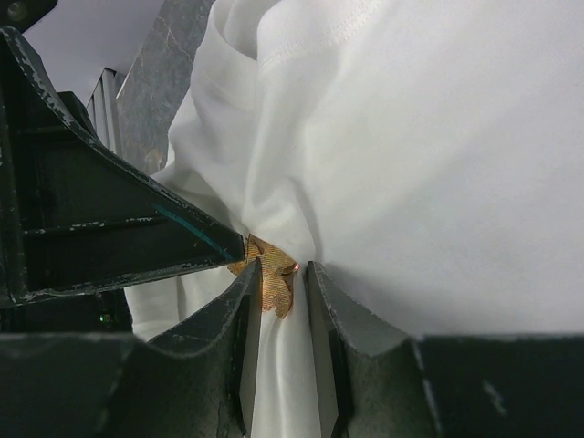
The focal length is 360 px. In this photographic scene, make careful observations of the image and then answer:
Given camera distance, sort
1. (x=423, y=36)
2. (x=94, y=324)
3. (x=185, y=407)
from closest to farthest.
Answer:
(x=185, y=407) < (x=423, y=36) < (x=94, y=324)

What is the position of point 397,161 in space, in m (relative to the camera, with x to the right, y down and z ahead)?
(0.040, -0.022, 0.134)

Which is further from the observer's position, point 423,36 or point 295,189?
point 295,189

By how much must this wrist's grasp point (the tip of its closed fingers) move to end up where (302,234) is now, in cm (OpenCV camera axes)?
(0.7, -1.4, 0.7)

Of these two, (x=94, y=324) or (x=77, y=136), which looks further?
(x=94, y=324)

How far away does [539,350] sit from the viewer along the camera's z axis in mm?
33

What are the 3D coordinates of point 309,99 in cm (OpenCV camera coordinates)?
(0.9, -5.5, 16.3)

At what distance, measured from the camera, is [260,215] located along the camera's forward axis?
0.165 meters

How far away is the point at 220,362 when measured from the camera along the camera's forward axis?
60mm

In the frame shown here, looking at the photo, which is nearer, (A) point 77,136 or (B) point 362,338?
(B) point 362,338

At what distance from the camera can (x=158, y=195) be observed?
15.0cm

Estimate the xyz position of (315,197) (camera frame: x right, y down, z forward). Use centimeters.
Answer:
(1.1, -1.0, 15.7)

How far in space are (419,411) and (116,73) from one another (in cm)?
48.4

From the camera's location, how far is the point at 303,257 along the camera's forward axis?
0.510 ft

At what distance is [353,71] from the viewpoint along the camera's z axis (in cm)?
15.2

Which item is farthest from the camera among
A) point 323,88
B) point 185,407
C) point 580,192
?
point 323,88

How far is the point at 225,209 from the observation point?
18.8 centimetres

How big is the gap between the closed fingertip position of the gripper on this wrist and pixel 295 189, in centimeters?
3.7

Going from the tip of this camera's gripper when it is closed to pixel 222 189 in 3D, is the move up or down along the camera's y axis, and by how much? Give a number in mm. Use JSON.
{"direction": "up", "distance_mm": 36}

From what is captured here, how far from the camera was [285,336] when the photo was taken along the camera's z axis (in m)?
0.154

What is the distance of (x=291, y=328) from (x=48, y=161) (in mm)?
119

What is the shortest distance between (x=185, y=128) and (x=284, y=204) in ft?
0.312

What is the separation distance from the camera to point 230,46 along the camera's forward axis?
19.8 cm

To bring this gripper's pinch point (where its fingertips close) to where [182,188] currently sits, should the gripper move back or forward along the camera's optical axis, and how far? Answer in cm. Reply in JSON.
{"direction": "forward", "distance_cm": 6.0}

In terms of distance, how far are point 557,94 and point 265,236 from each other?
0.116 metres

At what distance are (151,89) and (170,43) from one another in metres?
0.044
